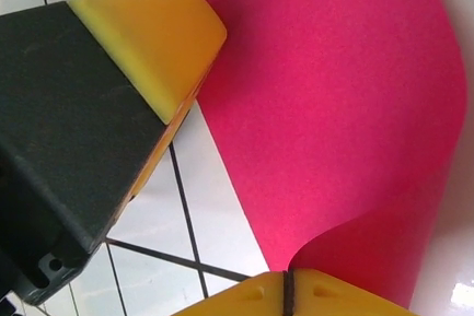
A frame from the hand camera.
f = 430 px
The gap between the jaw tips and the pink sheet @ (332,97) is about 5.2 centimeters.
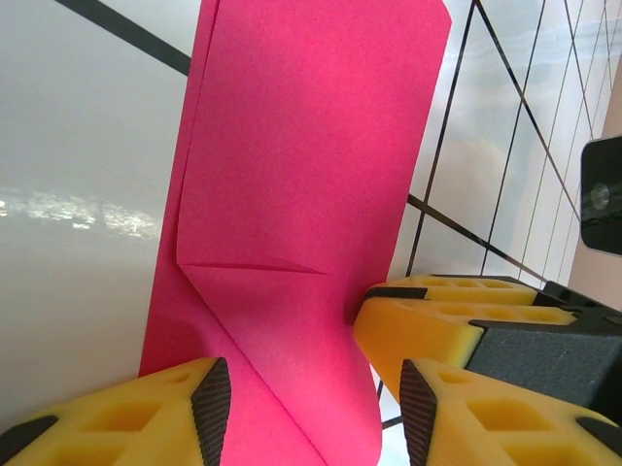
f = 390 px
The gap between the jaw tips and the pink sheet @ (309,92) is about 7.5 centimeters.
